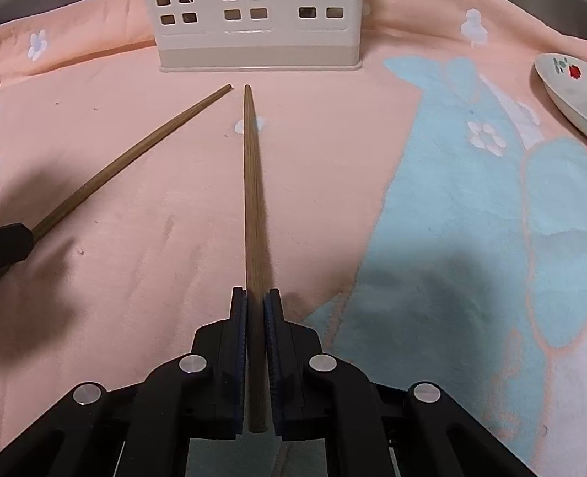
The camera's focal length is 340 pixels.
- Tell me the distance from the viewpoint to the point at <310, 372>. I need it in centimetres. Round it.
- about 8 centimetres
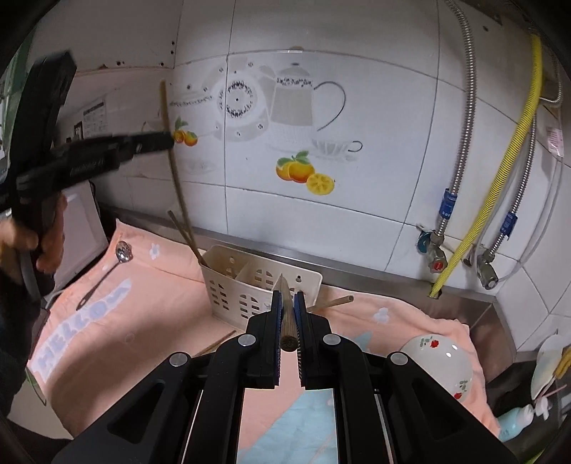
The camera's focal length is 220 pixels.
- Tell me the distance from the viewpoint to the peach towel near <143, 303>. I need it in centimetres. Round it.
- about 41 centimetres
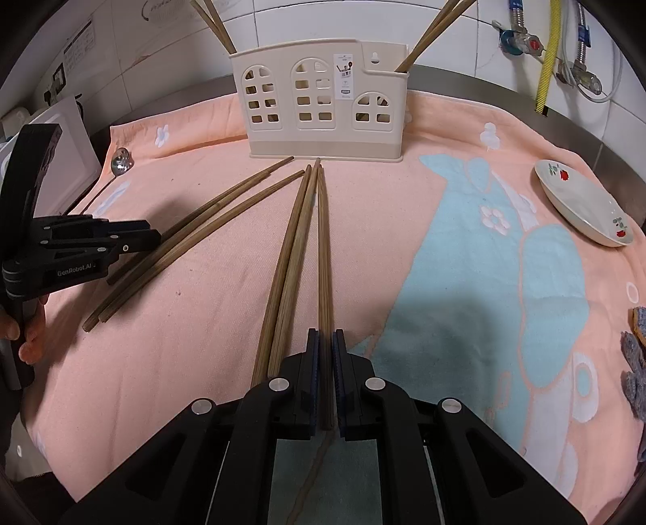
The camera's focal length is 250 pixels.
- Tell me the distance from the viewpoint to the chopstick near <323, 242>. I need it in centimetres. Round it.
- about 17 centimetres
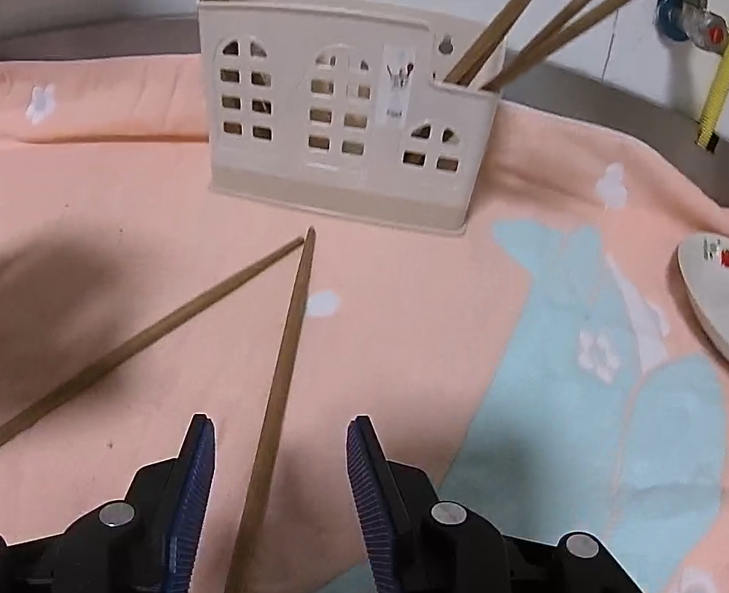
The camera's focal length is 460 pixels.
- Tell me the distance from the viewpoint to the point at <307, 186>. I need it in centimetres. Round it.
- about 31 centimetres
